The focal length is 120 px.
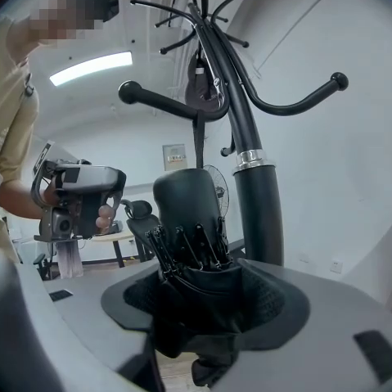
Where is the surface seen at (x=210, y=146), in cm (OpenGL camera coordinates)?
(28.4, 104.4, -247.2)

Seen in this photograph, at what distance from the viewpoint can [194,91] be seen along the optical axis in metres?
0.37

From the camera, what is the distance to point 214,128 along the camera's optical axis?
2.13 metres

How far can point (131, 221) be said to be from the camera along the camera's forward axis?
73.1 centimetres

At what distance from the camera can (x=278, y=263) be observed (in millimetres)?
113

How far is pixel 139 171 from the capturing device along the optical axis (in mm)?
2468

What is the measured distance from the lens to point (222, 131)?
73.12 inches

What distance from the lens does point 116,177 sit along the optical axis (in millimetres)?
123

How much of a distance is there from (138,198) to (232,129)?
8.591 feet

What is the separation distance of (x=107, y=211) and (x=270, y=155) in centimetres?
127.9

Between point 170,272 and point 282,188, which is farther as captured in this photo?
point 282,188

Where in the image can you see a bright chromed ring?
(248, 160)

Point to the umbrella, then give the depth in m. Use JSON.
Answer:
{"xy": [194, 232], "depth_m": 0.091}

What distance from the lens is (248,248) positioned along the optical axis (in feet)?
0.42

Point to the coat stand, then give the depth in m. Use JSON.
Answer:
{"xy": [243, 101], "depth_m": 0.129}

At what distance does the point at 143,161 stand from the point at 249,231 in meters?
2.76

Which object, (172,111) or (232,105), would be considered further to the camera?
(232,105)

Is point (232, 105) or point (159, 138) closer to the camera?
point (232, 105)

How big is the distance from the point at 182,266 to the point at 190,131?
10.232 ft

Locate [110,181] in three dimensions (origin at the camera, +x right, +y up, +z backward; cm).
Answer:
(-9.3, 1.6, -12.0)
